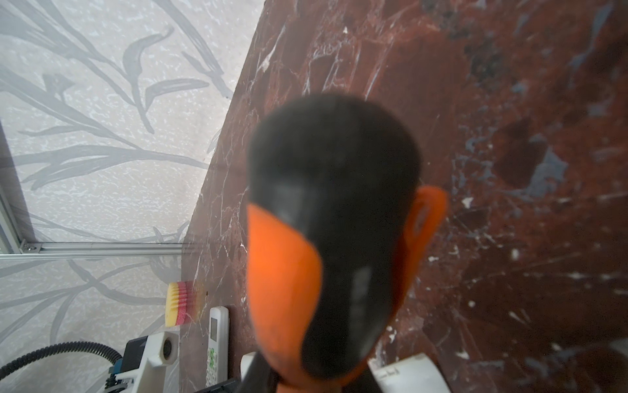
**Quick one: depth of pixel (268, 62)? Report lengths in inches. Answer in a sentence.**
Seen from the camera, pixel (268, 62) lies at a depth of 12.2 in.

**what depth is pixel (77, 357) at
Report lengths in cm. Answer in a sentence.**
The range from the camera to pixel (77, 357) is 55.7 cm.

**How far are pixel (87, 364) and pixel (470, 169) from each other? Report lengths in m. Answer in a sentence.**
The distance separating pixel (87, 364) and pixel (470, 169) is roughly 0.877 m.

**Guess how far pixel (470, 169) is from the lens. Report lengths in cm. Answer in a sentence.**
Pixel (470, 169) has a depth from the camera of 10.0 cm.

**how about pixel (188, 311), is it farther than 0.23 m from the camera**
Yes.

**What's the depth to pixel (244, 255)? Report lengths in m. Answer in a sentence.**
The camera is separated from pixel (244, 255) by 0.306 m.

